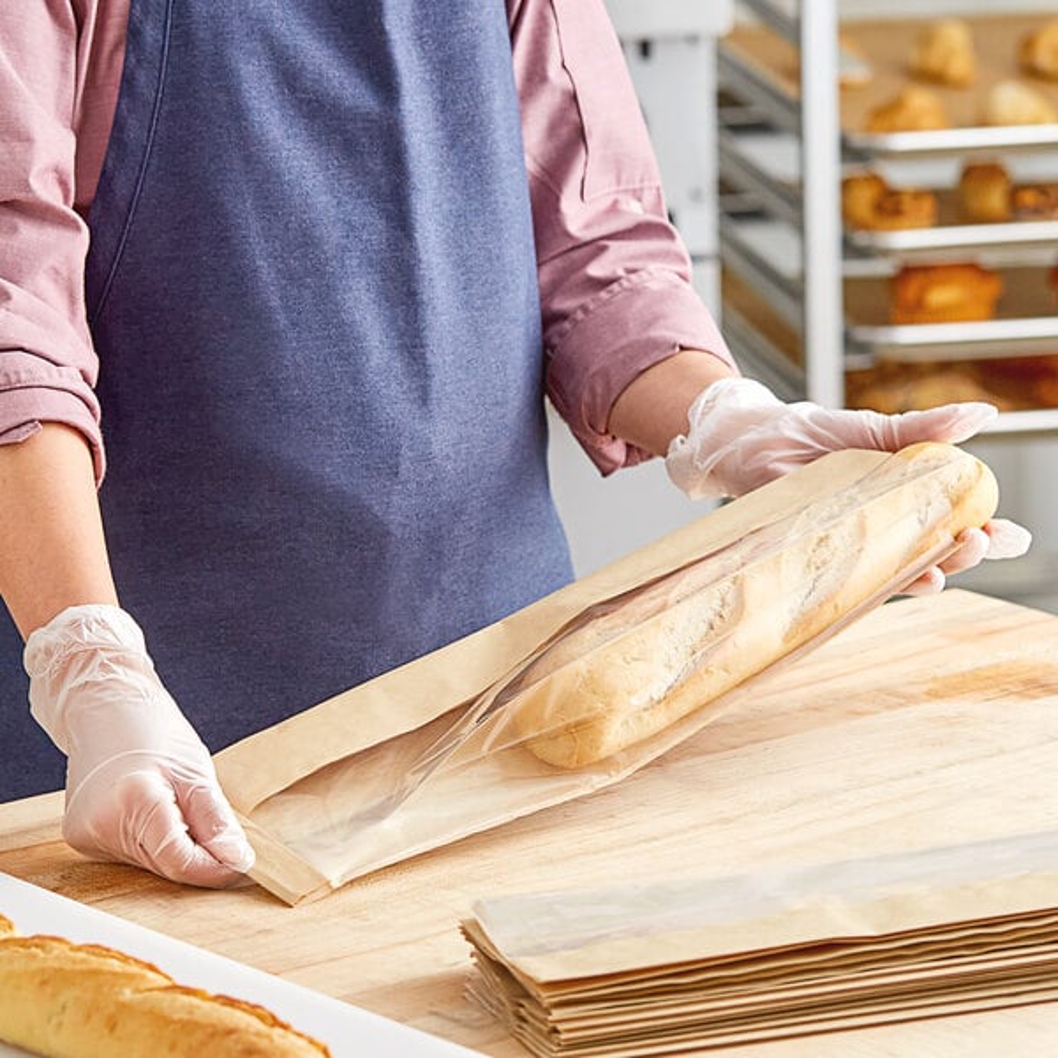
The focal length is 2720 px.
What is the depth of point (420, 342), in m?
1.597
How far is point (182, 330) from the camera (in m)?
1.549
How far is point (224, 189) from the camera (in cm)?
153.9
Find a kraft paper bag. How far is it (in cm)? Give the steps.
Pixel: (522, 663)
Edges: (253, 843), (940, 484)
Apparent size = √((940 - 253)² + (843 - 484)²) = 775 px
Real size ≈ 38.6 cm
Distance = focal length × real size / apparent size = 2720 × 38.6 / 775 = 135.5 cm
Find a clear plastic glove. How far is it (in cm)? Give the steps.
Pixel: (806, 432)
Edges: (690, 422), (1028, 535)
Apparent size = √((1028 - 690)² + (535 - 422)²) = 356 px
Real size ≈ 20.1 cm
Distance = focal length × real size / apparent size = 2720 × 20.1 / 356 = 153.6 cm
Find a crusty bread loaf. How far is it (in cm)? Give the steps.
Pixel: (745, 603)
Edges: (522, 737), (984, 466)
Apparent size = √((984 - 522)² + (737 - 466)²) = 536 px
Real size ≈ 27.2 cm
Distance = focal length × real size / apparent size = 2720 × 27.2 / 536 = 138.0 cm
